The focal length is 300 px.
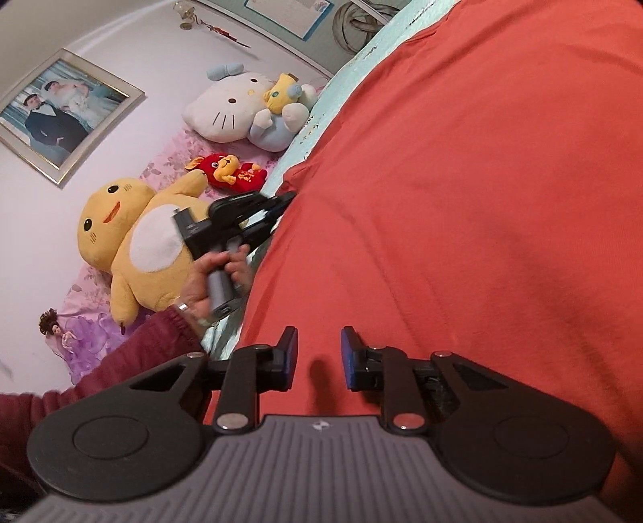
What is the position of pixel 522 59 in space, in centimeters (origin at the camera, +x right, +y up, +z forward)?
(12.9, 13.1, 12.6)

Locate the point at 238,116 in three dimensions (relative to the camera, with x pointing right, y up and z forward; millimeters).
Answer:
(-368, 647, 1169)

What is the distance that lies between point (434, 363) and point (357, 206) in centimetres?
17.5

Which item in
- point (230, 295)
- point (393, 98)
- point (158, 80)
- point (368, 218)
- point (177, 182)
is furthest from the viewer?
point (158, 80)

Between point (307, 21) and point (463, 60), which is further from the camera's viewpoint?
point (307, 21)

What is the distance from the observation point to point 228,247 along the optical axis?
1.306ft

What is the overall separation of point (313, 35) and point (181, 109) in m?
1.255

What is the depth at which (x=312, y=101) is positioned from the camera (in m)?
1.223

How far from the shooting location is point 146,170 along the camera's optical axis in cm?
113.5

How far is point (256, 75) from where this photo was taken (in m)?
1.266

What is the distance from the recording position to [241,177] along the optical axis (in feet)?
3.824

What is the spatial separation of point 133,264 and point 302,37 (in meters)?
2.167

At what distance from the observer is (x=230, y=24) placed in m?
1.799

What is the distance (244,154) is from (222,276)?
112.5cm

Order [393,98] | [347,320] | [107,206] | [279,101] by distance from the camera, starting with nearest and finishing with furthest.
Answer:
[347,320]
[393,98]
[107,206]
[279,101]

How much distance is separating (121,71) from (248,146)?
3.530 feet

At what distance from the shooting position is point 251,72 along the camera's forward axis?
1.271 meters

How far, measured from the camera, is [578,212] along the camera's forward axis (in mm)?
77

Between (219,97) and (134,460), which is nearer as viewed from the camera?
(134,460)

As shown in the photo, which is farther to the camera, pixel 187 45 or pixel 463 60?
pixel 187 45

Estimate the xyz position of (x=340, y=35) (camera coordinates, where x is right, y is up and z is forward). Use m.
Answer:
(0.143, 1.750, 1.817)

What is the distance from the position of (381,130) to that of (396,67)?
17.1 cm

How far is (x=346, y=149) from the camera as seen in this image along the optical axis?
1.150 feet
